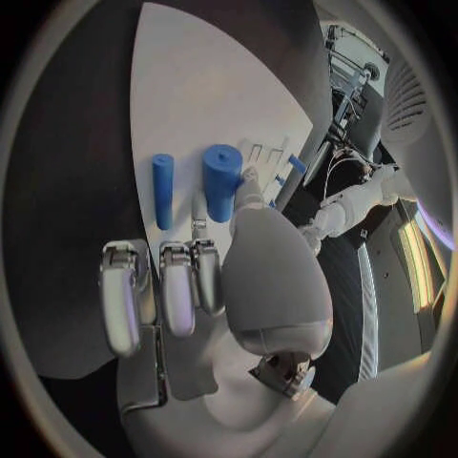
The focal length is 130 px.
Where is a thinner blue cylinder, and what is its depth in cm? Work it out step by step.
Location: (163, 191)
Endpoints: (163, 154), (163, 229)
Size in pixels = 229 − 154 = 75 px
True size ≈ 4.8 cm
Distance = focal length × true size ÷ size in pixels = 130 × 4.8 ÷ 75 = 8.3 cm
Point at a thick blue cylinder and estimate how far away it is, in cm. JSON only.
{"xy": [221, 180], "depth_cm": 10.5}
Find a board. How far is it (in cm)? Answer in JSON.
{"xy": [210, 86], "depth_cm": 7.2}
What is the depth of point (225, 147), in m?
0.111
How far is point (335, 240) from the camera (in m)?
1.411
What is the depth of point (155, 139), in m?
0.072
